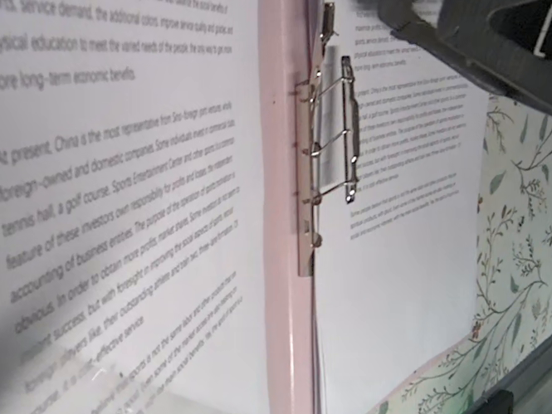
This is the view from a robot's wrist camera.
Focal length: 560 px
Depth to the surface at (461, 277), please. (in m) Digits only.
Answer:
0.491
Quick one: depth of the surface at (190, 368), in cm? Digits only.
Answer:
18.8
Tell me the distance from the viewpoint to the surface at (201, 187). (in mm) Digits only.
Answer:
195
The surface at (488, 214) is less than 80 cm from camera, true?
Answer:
Yes
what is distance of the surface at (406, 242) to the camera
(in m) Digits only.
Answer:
0.416
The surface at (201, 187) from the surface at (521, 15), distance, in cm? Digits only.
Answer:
13.1
